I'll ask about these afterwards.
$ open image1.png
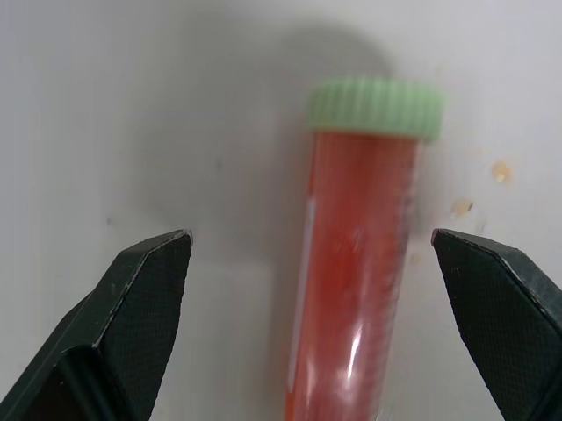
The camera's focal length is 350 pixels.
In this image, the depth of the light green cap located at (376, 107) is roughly 8.1cm.
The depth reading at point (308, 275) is 9.8cm.
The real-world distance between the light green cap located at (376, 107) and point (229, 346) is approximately 8.5cm.
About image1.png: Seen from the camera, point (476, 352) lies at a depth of 8.0cm.
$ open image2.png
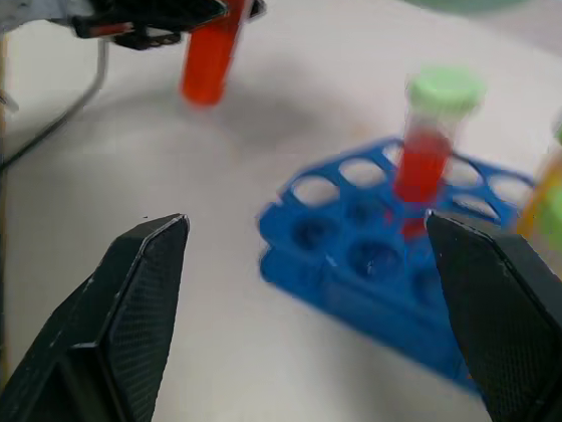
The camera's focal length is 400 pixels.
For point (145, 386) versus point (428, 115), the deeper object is point (428, 115).
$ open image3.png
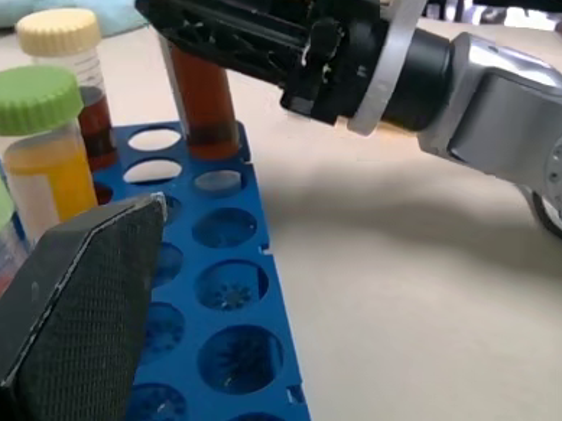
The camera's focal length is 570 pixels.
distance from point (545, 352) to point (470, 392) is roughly 4.1cm
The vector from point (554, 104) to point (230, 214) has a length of 15.3cm.
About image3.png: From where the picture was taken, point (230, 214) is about 26.8cm away.
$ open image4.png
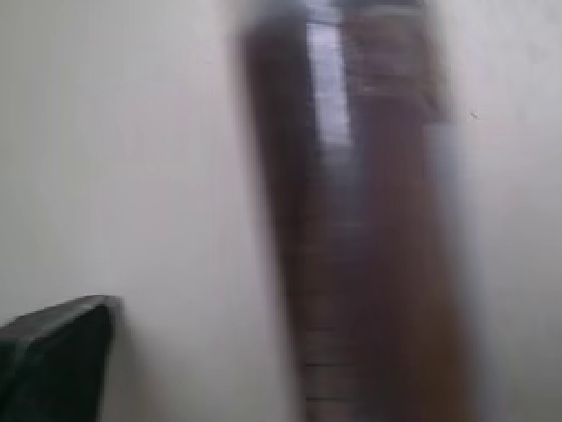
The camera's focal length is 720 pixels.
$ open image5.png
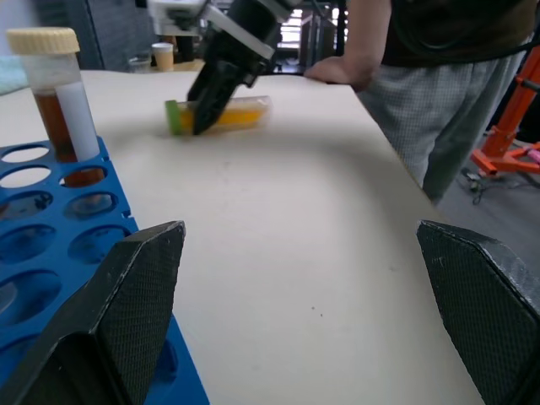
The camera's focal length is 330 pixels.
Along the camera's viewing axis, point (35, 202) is 19.6cm out.
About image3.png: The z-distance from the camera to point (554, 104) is 23.8cm.
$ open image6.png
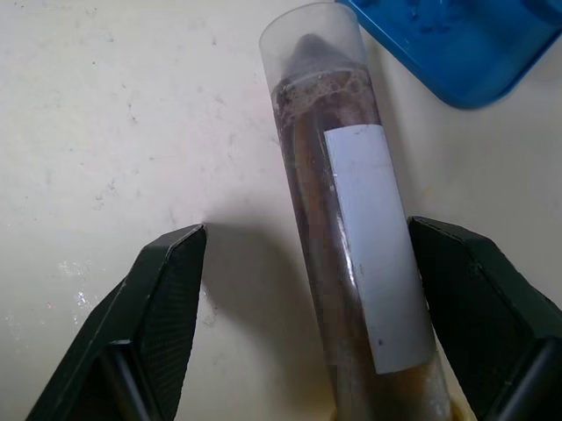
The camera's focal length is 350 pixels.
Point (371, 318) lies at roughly 7.6cm from the camera.
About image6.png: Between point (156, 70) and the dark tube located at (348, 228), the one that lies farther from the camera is point (156, 70).
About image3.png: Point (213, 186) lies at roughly 28.2cm from the camera.
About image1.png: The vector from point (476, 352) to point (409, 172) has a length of 4.7cm.
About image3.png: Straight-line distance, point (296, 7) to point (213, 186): 10.0cm.
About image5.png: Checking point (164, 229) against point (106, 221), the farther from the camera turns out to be point (106, 221).
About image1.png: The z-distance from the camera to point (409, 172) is 9.1cm.
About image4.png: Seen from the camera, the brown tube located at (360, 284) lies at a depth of 9.5cm.
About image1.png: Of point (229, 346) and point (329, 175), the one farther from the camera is point (229, 346).
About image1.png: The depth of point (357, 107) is 8.2cm.
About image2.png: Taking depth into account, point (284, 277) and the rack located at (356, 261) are 4.7cm apart.
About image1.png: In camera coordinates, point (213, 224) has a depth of 11.0cm.
